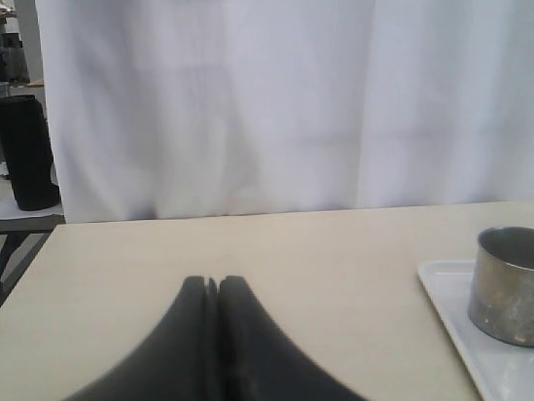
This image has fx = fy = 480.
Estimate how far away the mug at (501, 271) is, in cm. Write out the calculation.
Real size ≈ 10.1 cm
Endpoints: (501, 228), (501, 341)
Apparent size = 341 − 228 = 113 px
Distance = focal length × real size ÷ apparent size = 480 × 10.1 ÷ 113 = 42.9 cm
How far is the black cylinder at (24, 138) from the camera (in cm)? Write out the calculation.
Real size ≈ 18.1 cm
Endpoints: (14, 95), (42, 210)
Apparent size = √((42 − 14)² + (210 − 95)²) = 118 px
Distance = focal length × real size ÷ apparent size = 480 × 18.1 ÷ 118 = 73.6 cm
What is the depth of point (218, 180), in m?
0.67
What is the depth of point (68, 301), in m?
0.52
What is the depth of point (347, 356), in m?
0.41
